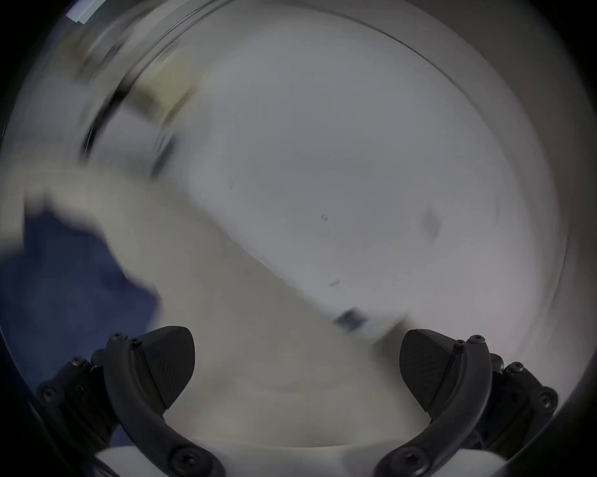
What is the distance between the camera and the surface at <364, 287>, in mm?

approx. 1218 millimetres

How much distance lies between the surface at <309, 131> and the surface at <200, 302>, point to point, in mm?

approx. 1184 millimetres

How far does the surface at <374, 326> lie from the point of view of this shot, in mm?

approx. 1249 millimetres

